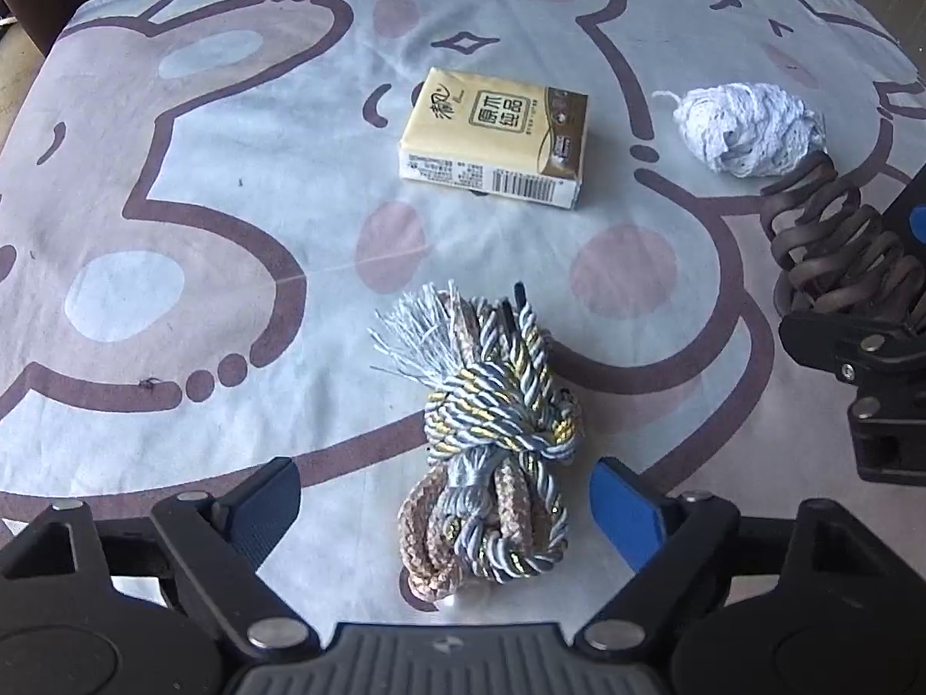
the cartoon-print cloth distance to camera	24.9 centimeters
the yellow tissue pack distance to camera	21.7 centimeters
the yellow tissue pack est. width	7.3 centimeters
